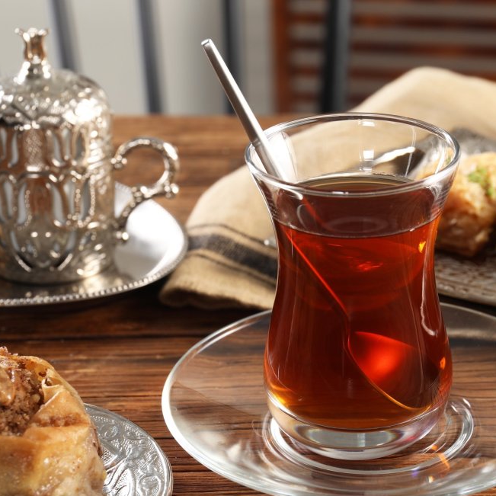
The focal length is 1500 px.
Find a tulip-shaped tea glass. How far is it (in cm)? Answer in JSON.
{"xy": [356, 281], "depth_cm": 38.8}
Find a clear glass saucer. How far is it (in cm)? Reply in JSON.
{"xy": [432, 469], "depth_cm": 38.6}
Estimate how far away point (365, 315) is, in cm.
39.0
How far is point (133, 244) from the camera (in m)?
0.530
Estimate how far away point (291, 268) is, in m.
0.396
